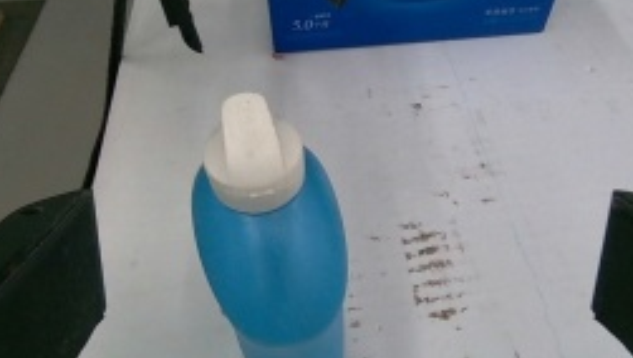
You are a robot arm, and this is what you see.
Need depth of the spot at pixel (616, 318) from the camera. (Unit: inches)
Answer: 3.7 inches
the spot at pixel (462, 225) further than 20 inches from cam
True or false?
Answer: false
In three-dimensional space, how far apart are the spot at pixel (462, 225) and the spot at pixel (359, 210) (inches)?
Answer: 2.8 inches
Camera distance of the spot at pixel (359, 210) (inches)?
Answer: 15.4 inches
is the spot at pixel (351, 349) behind the spot at pixel (445, 165) depth-wise
True or false?
Answer: false
